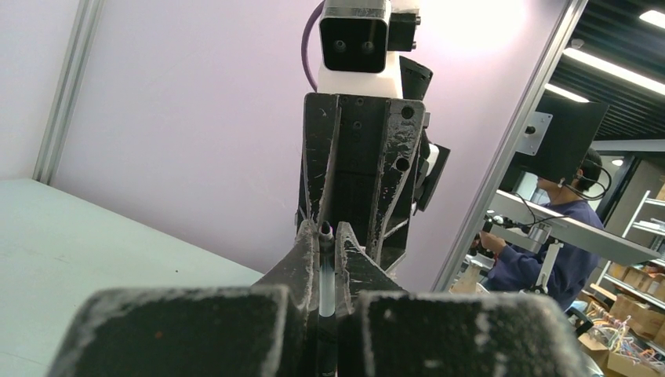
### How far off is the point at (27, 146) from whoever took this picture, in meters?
0.785

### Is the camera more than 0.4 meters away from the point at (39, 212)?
yes

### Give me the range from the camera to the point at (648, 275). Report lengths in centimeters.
381.2

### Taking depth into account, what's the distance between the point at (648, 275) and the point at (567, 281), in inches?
149.9

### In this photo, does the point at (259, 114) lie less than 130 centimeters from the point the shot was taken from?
yes

